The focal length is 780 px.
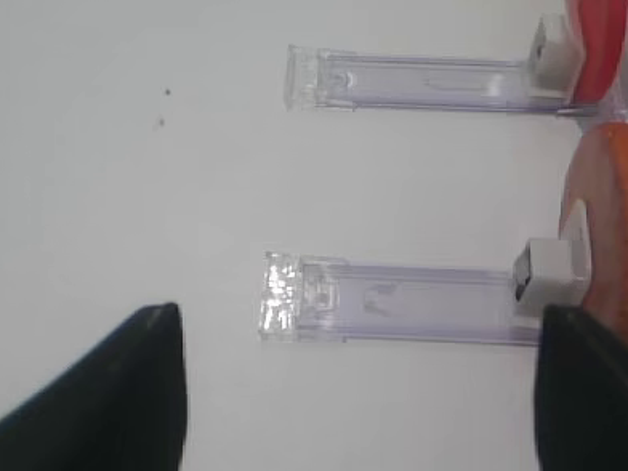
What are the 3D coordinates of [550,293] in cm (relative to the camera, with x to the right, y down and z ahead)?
(9.3, 2.3, 31.0)

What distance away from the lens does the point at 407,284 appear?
1.152 feet

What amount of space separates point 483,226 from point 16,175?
22.5 cm

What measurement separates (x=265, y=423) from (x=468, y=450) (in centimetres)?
8.1

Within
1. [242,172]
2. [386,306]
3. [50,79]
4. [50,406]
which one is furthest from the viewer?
[50,79]

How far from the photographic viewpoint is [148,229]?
1.214 feet

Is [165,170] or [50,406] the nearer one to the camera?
[50,406]

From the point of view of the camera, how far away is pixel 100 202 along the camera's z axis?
379mm

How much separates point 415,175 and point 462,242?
0.139 ft

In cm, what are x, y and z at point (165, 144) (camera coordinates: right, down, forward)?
(-7.4, -4.5, 39.5)

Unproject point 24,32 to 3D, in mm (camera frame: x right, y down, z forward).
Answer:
(-160, -112, 436)

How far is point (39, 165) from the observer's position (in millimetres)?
391

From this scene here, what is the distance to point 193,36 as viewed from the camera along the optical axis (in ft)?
1.416

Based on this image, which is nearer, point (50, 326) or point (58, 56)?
point (50, 326)

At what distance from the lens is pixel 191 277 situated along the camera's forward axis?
35.7 centimetres

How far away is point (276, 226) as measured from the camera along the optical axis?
1.209ft

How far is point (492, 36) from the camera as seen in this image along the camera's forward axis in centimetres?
42.4

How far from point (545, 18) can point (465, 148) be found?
75 mm

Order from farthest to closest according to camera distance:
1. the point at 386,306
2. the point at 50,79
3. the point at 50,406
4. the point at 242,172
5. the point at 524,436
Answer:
1. the point at 50,79
2. the point at 242,172
3. the point at 386,306
4. the point at 524,436
5. the point at 50,406

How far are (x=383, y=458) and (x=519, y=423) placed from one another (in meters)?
0.056

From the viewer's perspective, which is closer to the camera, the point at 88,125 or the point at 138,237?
the point at 138,237

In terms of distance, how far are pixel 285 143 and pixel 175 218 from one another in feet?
0.218

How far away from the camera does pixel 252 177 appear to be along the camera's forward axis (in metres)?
0.383
